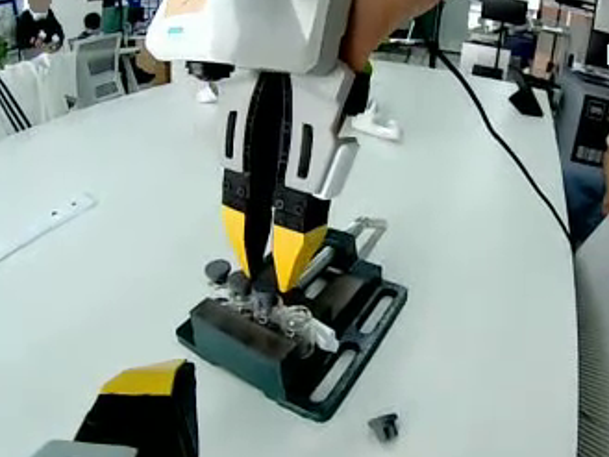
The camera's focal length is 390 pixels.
Operator: I'd like to know the distance between the spot at [391, 141] and the spot at [99, 383]. Use cm.
Robot: 62.4
Operator: The spot at [352, 415] vs the spot at [589, 278]: is the first one nearer the camera?
Robot: yes
Operator: For this image, determine the depth of the spot at [117, 69]. Use cm.
Robot: 279.0
Operator: Guess how far the spot at [391, 141] is from the lens. Use cm.
Robot: 70.5
Operator: For the log: distance between the spot at [589, 278] and the spot at [117, 69]? Use cm.
Robot: 338.0
